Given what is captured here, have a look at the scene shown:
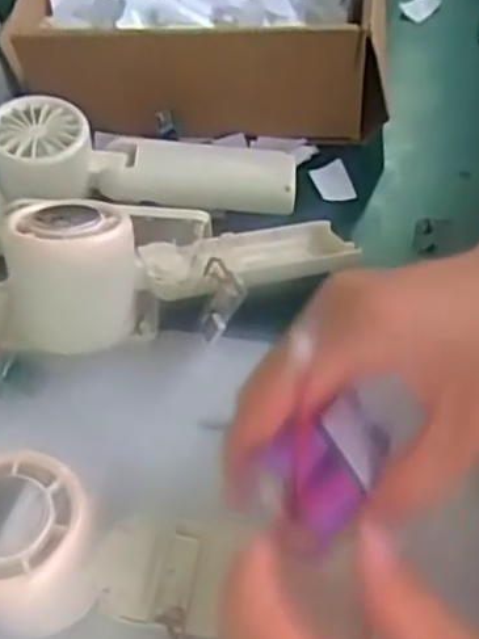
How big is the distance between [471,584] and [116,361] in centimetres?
18.7

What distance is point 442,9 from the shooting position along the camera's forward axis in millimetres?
575

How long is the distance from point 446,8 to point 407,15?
3.7cm

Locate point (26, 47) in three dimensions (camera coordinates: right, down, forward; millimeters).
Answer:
(-117, -147, 443)

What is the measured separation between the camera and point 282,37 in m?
0.429

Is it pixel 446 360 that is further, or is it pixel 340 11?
pixel 340 11

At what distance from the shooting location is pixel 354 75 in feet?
1.444

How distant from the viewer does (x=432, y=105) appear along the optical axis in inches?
19.61

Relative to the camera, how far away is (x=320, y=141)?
0.474m

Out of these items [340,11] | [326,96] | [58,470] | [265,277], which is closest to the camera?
[58,470]

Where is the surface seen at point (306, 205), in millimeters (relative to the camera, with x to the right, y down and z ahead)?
(37, -61, 429)

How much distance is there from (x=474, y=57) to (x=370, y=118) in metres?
0.126

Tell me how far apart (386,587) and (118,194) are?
0.921 feet

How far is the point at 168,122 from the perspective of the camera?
0.448 metres

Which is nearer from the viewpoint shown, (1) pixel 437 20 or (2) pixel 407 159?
(2) pixel 407 159

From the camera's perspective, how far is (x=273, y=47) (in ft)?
1.425

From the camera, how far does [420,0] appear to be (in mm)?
568

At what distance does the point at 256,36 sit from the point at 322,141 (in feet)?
0.247

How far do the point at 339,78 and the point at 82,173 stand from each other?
0.152m

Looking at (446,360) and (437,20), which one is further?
(437,20)

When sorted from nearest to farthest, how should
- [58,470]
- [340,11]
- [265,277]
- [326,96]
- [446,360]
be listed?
[446,360] → [58,470] → [265,277] → [326,96] → [340,11]

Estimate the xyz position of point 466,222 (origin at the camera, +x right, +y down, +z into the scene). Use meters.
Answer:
(0.126, -0.052, 0.431)

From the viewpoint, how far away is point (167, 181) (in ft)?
1.400
